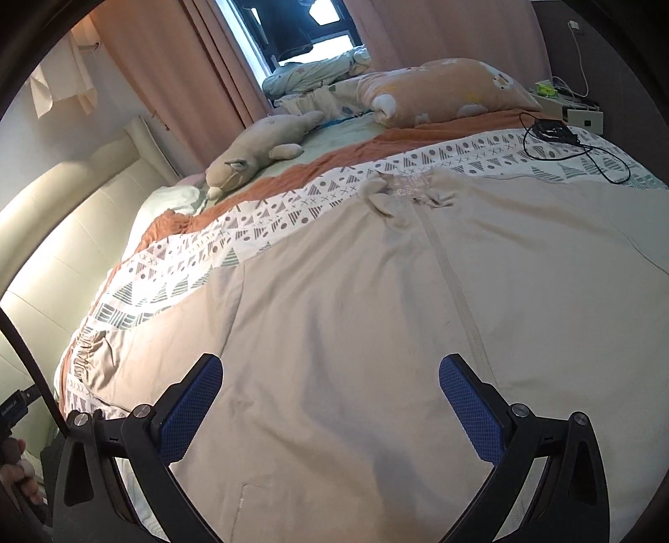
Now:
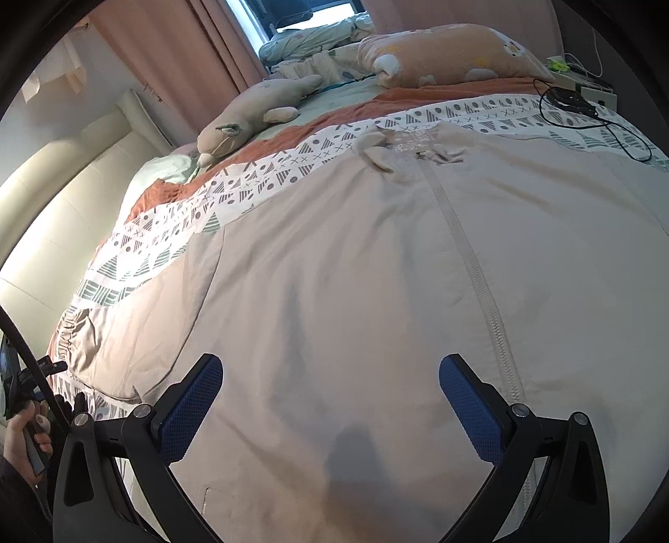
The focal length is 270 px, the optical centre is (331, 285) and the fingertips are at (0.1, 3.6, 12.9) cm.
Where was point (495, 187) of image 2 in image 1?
[480, 228]
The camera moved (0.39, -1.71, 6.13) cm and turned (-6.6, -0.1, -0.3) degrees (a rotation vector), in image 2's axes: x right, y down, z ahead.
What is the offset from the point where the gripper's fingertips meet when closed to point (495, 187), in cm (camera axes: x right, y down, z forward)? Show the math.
In image 1: (480, 228)
Lens distortion: too large to triangulate
Depth by eye: about 24.7 cm
Right of the camera: about 18.4 cm
Down from the camera: about -11.0 cm
From the fingertips = (right, down, depth) - fingertips = (18.4, -11.0, 24.7) - (0.1, 3.6, 12.9) = (18.3, -14.6, 11.8) cm
Between the fingers? no
